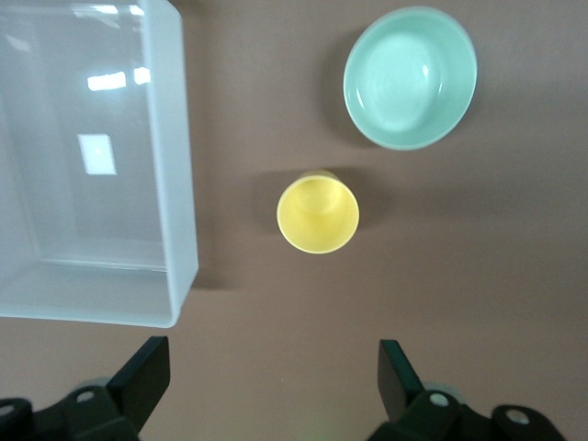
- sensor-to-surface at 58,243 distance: 45.4 cm
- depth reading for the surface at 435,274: 43.5 cm
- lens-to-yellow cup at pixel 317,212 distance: 41.4 cm
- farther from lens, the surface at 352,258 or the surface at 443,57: the surface at 352,258
